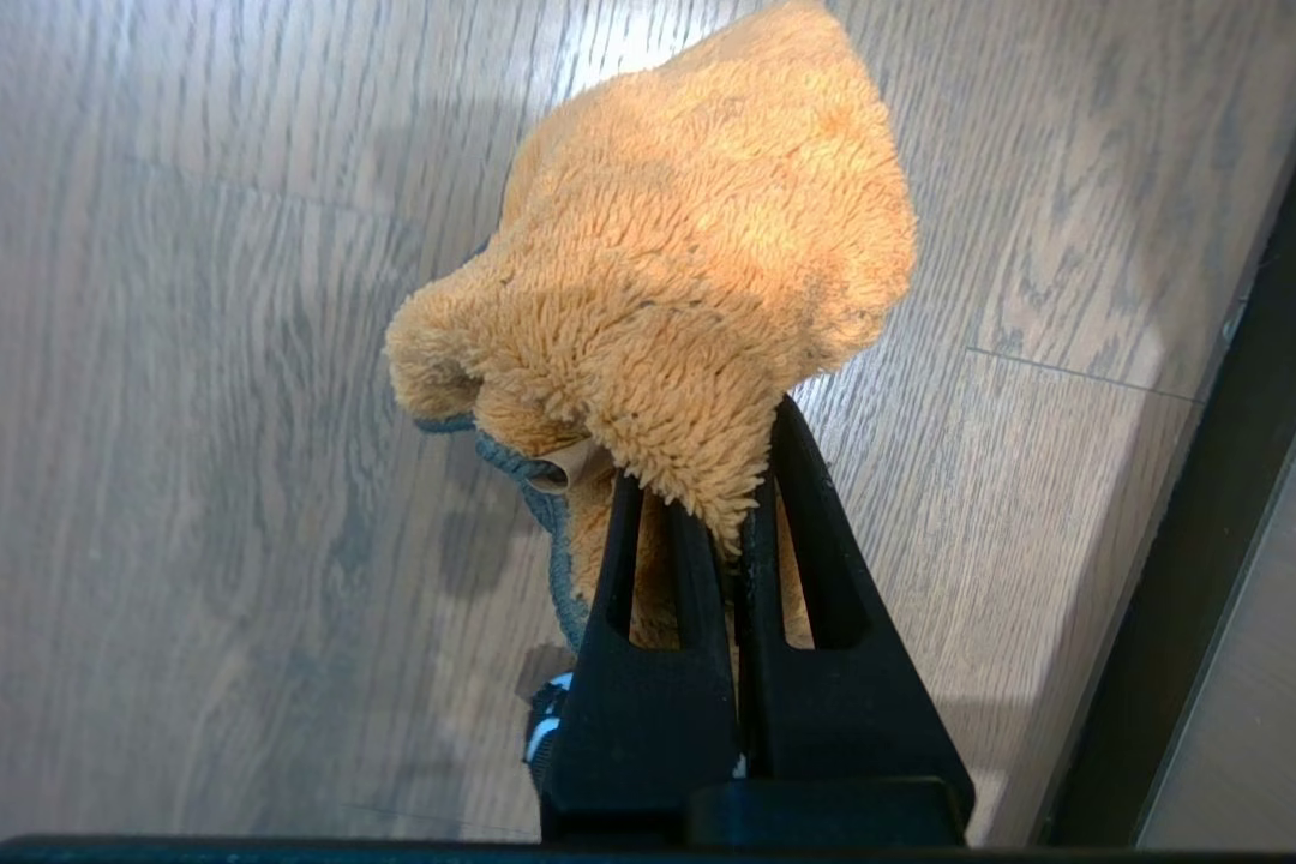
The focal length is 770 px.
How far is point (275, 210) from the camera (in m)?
0.326
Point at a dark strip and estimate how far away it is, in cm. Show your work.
Location: (1247, 455)
Opposite edges: (1204, 411), (1292, 445)
Span in the image = √((1292 − 1204)² + (445 − 411)²) = 94 px
Physical span ≈ 4.4 cm
Depth = focal length × physical span ÷ span in the image = 770 × 4.4 ÷ 94 = 36.0 cm
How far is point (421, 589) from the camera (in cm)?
36.3
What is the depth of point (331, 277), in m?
0.333
